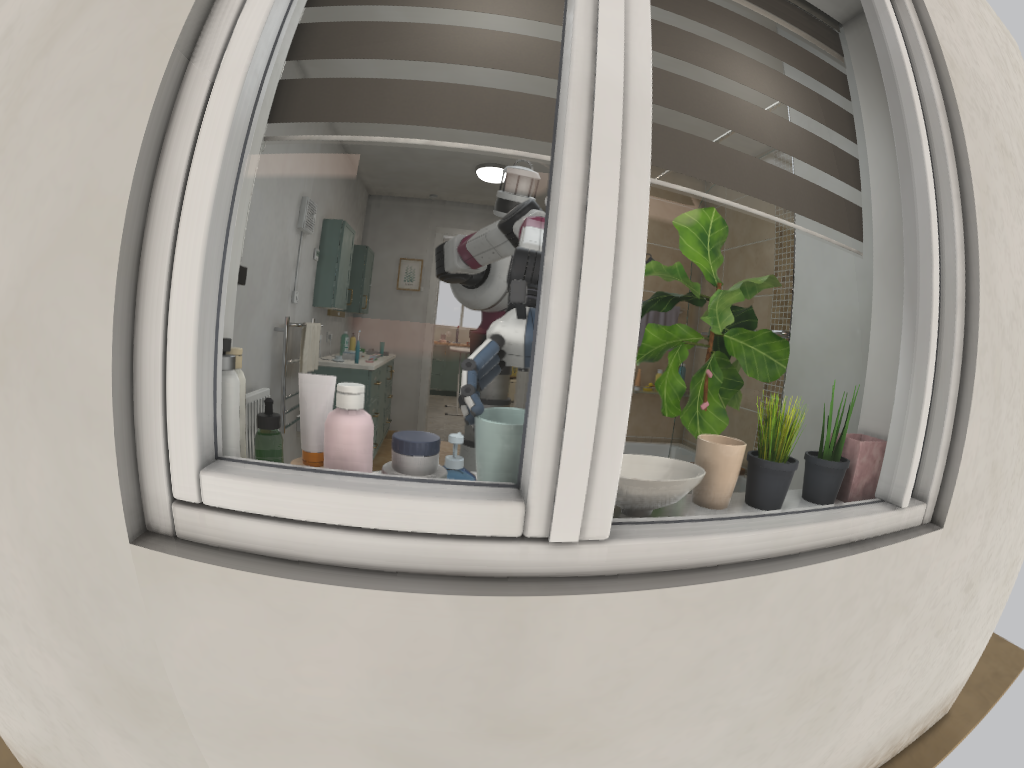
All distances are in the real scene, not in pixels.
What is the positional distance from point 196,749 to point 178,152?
68.8 centimetres

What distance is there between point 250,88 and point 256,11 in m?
0.09

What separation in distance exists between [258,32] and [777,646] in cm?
89.6

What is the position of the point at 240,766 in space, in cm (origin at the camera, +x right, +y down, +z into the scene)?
(-34.4, 48.4, 33.8)

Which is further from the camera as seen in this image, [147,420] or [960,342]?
[960,342]

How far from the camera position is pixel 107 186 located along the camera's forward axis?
254mm

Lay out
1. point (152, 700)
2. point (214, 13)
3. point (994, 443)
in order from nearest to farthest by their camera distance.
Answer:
1. point (214, 13)
2. point (152, 700)
3. point (994, 443)

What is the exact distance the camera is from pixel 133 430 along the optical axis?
314 mm

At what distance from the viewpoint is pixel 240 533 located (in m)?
0.34

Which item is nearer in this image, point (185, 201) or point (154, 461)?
point (185, 201)

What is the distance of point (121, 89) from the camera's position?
24.0 cm

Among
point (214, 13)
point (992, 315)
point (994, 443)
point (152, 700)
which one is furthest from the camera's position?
point (994, 443)

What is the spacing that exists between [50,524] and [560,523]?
1.797ft

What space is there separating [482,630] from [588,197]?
0.39 metres

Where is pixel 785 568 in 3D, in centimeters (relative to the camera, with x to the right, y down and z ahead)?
(31.0, 20.9, 40.9)

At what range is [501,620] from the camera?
14.02 inches

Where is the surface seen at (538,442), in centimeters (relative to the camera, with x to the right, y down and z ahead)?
(2.2, 4.9, 37.2)

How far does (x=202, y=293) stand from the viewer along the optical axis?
0.32 metres

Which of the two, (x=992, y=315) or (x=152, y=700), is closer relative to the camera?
(x=152, y=700)

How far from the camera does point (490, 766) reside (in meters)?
0.38

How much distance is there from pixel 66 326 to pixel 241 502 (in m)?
0.24

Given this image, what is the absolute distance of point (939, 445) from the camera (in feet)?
1.60

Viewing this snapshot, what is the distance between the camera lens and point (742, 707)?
1.422ft
